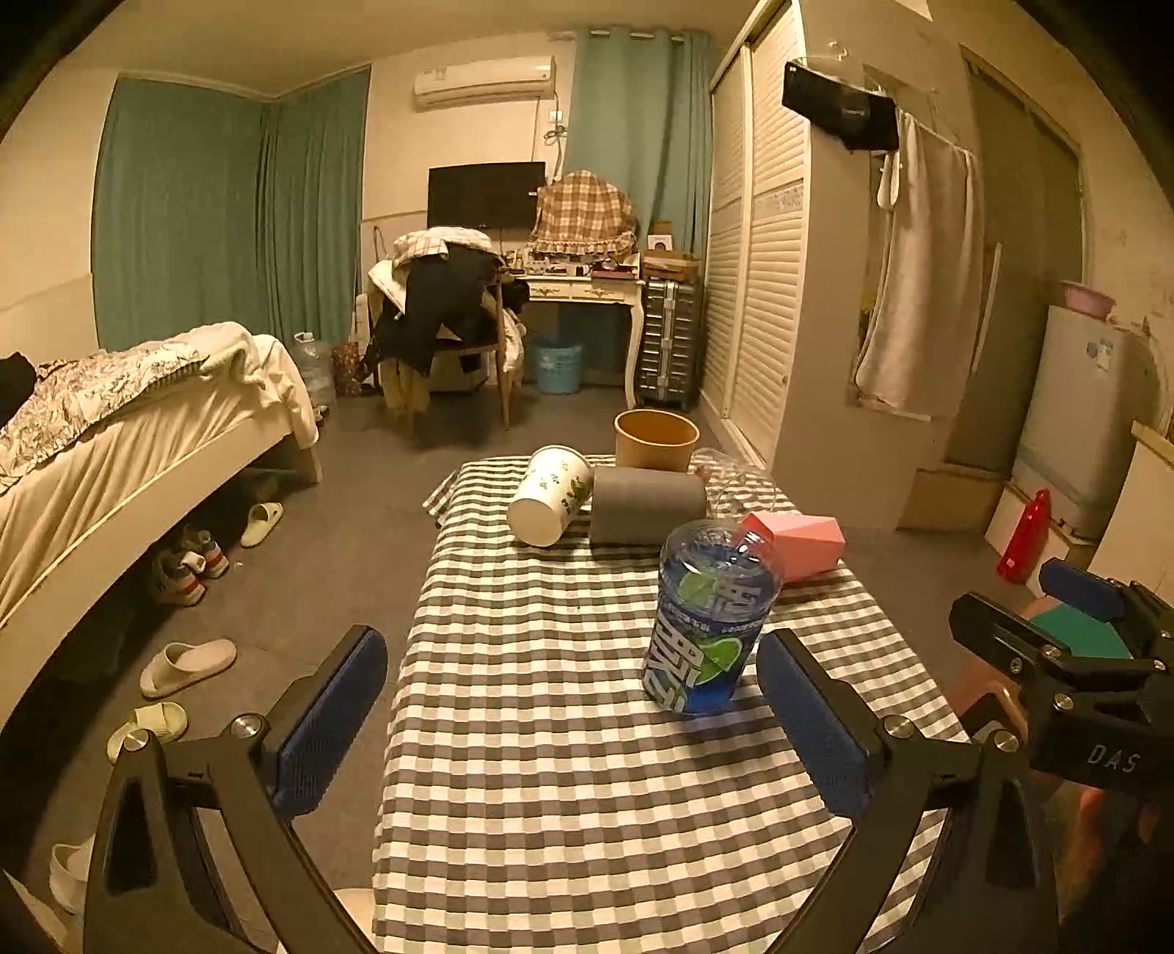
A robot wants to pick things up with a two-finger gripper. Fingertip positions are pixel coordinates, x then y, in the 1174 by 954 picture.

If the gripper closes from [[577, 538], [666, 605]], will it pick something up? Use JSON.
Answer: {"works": false, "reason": "finger_hits_object"}

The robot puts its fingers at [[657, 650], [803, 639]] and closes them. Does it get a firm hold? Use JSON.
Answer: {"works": false, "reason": "slips"}

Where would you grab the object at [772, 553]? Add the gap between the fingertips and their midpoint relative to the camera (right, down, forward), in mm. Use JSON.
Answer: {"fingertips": [[642, 574], [787, 615]], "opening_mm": 90, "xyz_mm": [83, 53, 247]}

